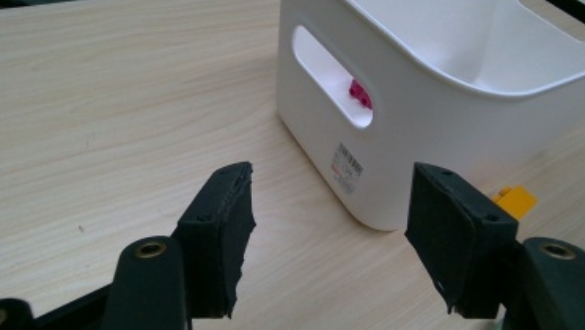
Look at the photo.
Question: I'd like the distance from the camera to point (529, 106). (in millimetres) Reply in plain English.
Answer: From where the picture was taken, point (529, 106) is about 149 mm away.

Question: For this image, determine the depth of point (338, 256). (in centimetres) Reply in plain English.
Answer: The estimated depth of point (338, 256) from the camera is 24.2 cm.

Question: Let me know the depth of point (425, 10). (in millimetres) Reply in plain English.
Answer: The estimated depth of point (425, 10) from the camera is 344 mm.

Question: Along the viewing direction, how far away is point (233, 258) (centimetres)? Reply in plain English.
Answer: The camera sees point (233, 258) at a depth of 8.3 cm.

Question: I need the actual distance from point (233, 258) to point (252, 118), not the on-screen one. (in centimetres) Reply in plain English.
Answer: The 3D distance between point (233, 258) and point (252, 118) comes to 24.2 cm.

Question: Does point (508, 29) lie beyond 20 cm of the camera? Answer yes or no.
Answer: yes

